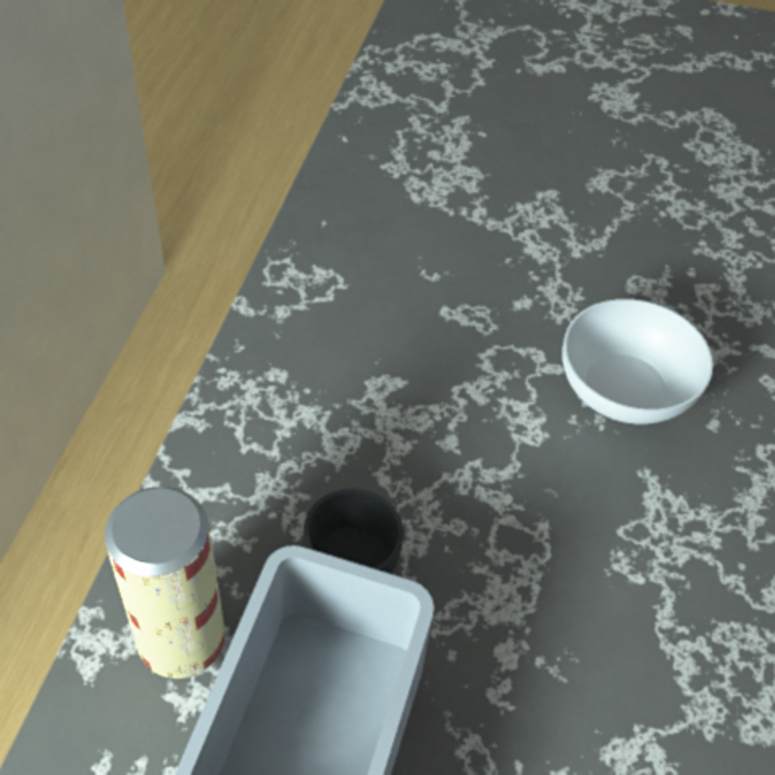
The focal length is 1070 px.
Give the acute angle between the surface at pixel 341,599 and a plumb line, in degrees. ~0°.
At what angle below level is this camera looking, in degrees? ~51°.
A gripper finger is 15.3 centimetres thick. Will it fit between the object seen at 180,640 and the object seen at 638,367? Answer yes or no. Yes.
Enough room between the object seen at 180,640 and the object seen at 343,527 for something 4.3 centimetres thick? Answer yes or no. Yes.
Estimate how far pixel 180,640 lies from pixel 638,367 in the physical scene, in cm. ~39.3 centimetres.
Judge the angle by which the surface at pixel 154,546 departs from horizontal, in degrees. ~0°.
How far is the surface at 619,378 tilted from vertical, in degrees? ~90°.
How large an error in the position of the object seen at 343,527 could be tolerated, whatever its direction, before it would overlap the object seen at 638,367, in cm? ~16.2 centimetres.
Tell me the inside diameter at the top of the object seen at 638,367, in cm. ~9.8 centimetres.
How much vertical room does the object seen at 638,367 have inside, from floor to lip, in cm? ~3.6 centimetres.
